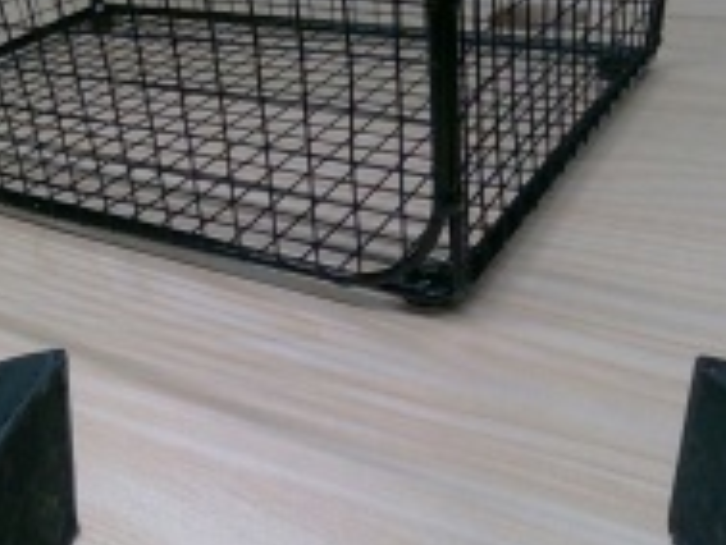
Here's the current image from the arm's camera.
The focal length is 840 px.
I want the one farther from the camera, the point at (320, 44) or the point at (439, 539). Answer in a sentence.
When the point at (320, 44) and the point at (439, 539) are compared by camera distance, the farther is the point at (320, 44).
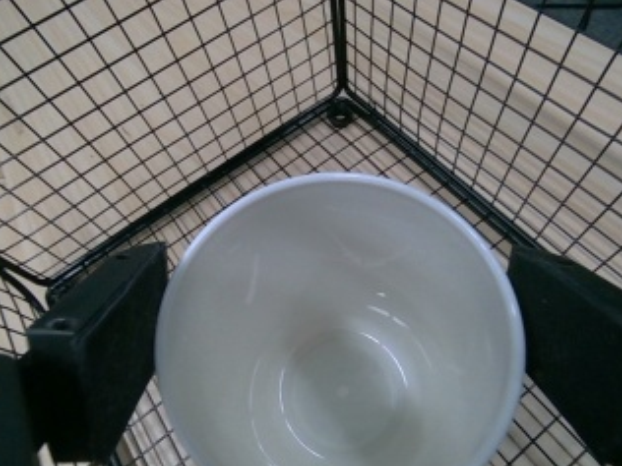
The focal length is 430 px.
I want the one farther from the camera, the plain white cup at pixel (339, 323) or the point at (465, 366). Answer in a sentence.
When the plain white cup at pixel (339, 323) and the point at (465, 366) are compared by camera distance, the farther is the plain white cup at pixel (339, 323).
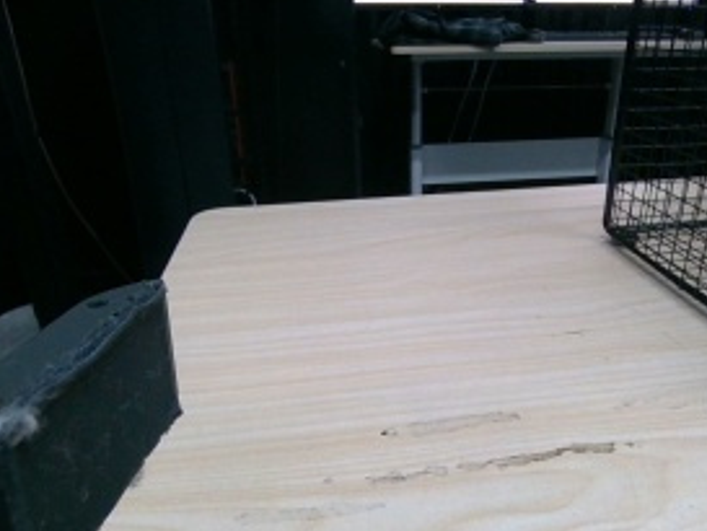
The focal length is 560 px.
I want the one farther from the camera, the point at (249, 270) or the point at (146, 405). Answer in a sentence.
When the point at (249, 270) and the point at (146, 405) are compared by camera distance, the farther is the point at (249, 270).
